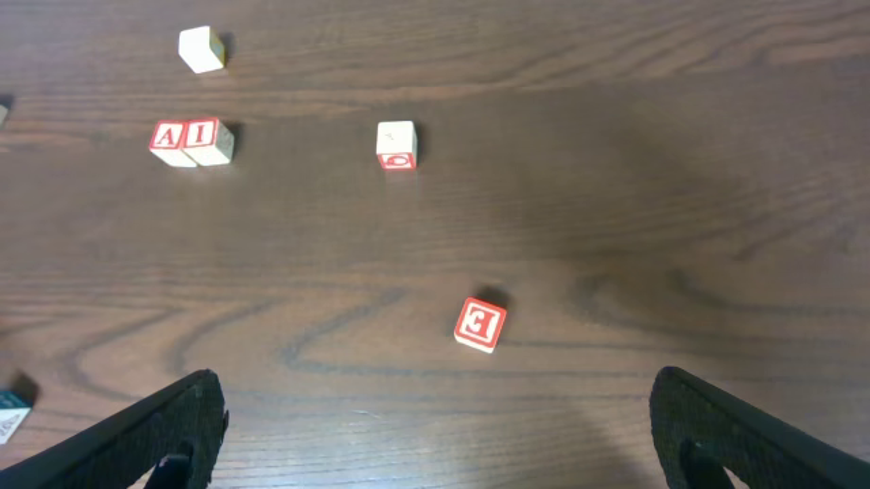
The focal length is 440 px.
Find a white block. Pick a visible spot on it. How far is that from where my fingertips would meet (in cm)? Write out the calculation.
Where the fingertips would meet: pixel (430, 404), depth: about 9.5 cm
White block: pixel (200, 46), depth: about 42.8 cm
Ahead = object depth - fingertip depth = 42.8 - 9.5 = 33.3 cm
Right of the fingertips: about -22.5 cm
Down from the fingertips: about -22.7 cm
Total distance = sqrt(ahead^2 + right^2 + down^2) = sqrt(33.3^2 + (-22.5)^2 + (-22.7)^2) = 46.2 cm
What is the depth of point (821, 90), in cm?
37.9
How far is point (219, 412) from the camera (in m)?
0.097
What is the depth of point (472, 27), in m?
0.439
